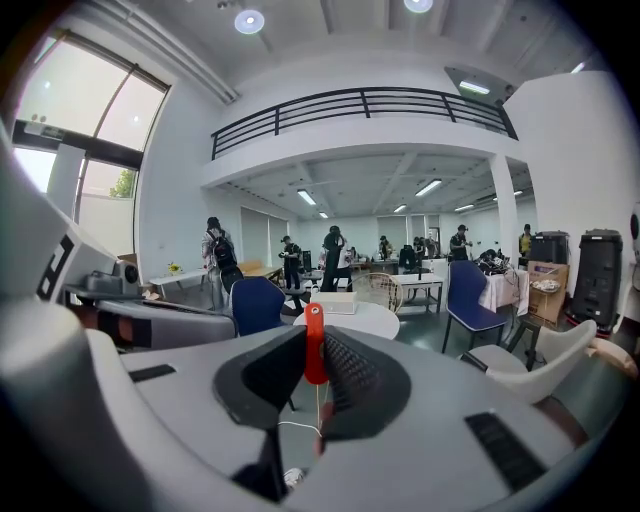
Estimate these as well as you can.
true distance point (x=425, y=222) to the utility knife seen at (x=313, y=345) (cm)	607
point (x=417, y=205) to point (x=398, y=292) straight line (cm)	430
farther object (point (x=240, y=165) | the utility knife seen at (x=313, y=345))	point (x=240, y=165)
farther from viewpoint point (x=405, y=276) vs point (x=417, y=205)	point (x=417, y=205)
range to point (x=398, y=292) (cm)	180
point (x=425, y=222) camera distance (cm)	467
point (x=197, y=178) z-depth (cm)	230
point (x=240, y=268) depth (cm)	344
